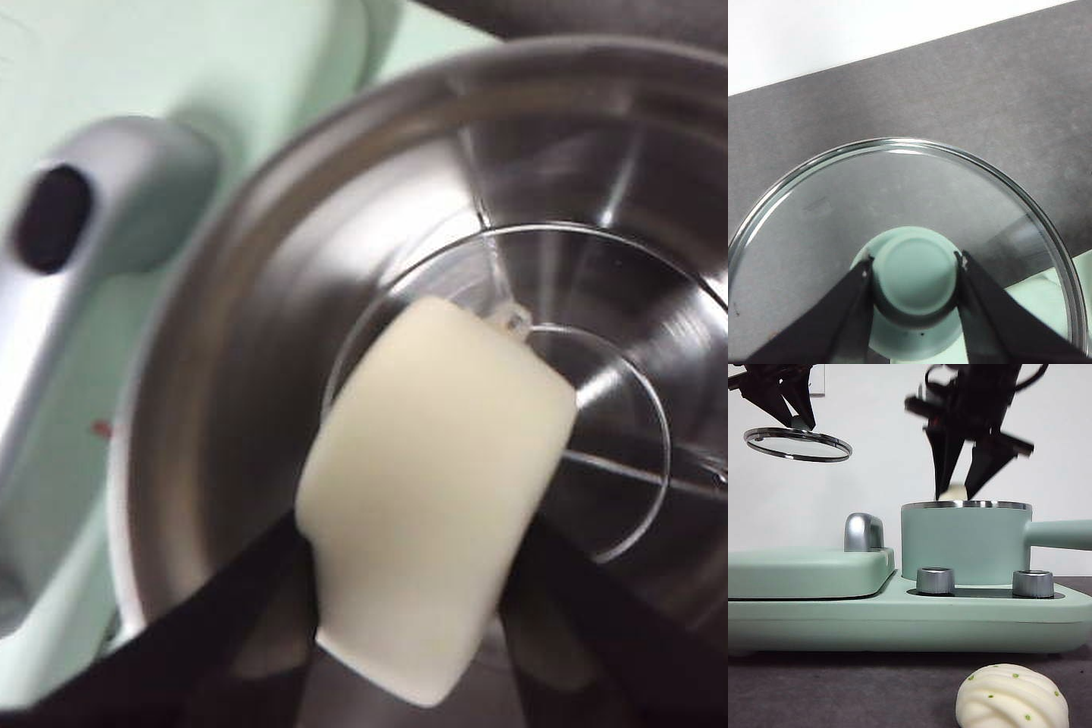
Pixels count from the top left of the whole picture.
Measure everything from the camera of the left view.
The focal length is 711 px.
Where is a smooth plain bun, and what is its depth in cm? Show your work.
Location: (432, 498)
Endpoints: (344, 662), (491, 322)
Span in the image = √((491 - 344)² + (662 - 322)²) = 370 px
True span ≈ 5.3 cm
Distance from the camera = focal length · true span / span in the image = 711 · 5.3 / 370 = 10.2 cm
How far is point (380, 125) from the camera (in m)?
0.134
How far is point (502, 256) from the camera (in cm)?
17.3
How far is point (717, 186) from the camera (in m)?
0.139
